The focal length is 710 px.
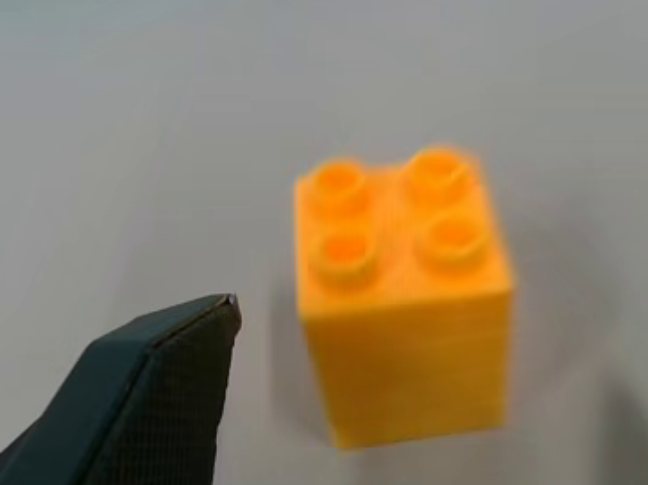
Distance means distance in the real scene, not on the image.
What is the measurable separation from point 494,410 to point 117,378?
0.06 m

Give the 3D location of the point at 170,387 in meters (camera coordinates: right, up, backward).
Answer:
(-0.016, -0.016, -0.078)

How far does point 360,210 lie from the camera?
108 mm

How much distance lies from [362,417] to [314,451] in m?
0.01

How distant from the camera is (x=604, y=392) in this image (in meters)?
0.11

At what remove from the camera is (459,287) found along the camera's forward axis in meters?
0.09

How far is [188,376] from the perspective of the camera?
0.08 metres

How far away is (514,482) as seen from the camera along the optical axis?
0.10 metres

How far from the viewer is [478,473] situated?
0.352 ft

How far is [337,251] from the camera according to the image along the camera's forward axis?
0.338 ft

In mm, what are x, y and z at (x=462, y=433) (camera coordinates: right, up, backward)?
(23, -31, -113)

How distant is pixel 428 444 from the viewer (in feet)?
0.37

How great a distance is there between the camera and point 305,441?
0.12 m

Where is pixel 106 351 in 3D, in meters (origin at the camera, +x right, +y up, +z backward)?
(-0.023, -0.012, -0.078)

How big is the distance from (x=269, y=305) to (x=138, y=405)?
68mm

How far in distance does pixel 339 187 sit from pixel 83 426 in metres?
0.06
